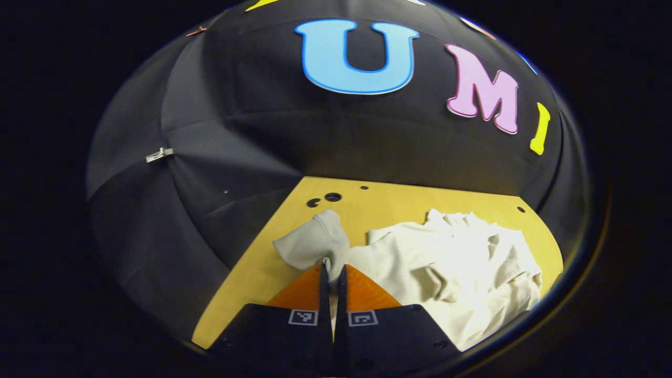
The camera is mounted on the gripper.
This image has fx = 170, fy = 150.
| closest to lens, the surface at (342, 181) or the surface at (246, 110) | The surface at (246, 110). |
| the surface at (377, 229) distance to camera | 37.4 cm. |
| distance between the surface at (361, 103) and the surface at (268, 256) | 47.2 cm. |
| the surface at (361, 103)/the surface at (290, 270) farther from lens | The surface at (361, 103). |
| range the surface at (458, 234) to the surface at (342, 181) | 43.5 cm. |
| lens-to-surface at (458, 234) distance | 32.1 cm. |
